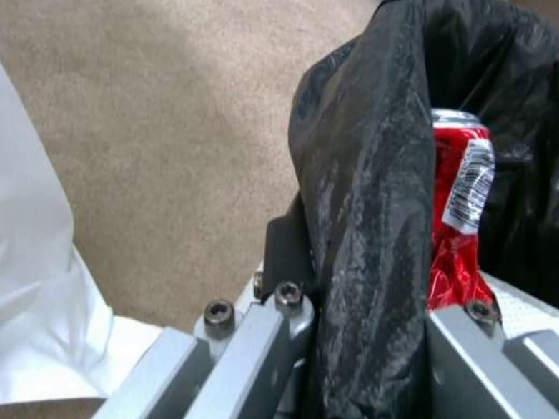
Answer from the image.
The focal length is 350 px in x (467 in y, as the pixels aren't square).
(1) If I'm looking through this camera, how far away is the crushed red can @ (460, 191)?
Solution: Approximately 13.4 centimeters
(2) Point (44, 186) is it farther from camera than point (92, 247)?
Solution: No
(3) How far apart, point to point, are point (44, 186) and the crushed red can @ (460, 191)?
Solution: Approximately 37.0 centimeters
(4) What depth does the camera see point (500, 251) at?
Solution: Approximately 21.3 centimeters
